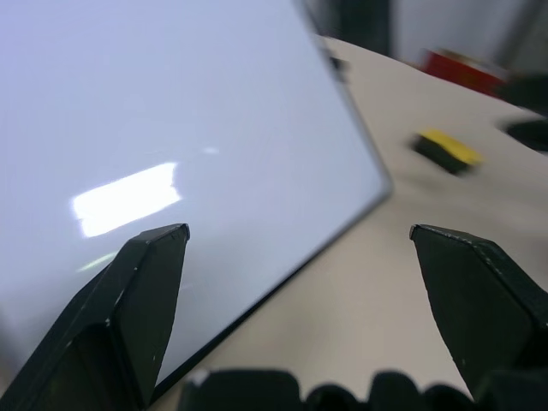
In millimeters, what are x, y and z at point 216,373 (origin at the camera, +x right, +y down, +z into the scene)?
(-9, 26, 53)

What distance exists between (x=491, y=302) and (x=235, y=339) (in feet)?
0.467

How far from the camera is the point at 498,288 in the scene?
0.066 meters

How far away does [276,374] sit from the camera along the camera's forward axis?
55mm

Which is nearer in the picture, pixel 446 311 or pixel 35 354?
pixel 35 354

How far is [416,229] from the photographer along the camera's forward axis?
106mm

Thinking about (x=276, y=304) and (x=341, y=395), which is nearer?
(x=341, y=395)

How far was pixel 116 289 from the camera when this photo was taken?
2.47 inches

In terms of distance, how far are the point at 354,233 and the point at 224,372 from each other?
23.4 cm

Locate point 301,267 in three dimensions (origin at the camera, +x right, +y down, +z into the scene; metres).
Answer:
(0.019, 0.042, 0.236)

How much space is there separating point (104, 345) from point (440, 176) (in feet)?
1.328

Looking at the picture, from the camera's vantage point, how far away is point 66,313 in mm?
61

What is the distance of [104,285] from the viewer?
6.4 cm

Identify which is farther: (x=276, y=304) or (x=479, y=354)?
(x=276, y=304)

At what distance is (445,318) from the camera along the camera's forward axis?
0.085 m

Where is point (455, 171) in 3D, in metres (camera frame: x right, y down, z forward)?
(0.209, -0.041, 0.388)

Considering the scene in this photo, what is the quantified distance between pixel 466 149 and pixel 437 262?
14.38 inches

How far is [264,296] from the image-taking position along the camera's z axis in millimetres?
214

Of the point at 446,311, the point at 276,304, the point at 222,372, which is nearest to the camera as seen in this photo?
the point at 222,372

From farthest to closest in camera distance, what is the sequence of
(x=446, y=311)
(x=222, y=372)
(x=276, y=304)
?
(x=276, y=304)
(x=446, y=311)
(x=222, y=372)

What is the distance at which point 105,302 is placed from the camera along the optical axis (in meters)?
0.061

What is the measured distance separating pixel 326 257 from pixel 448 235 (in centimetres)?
16.5

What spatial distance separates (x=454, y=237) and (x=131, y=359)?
7.7 centimetres
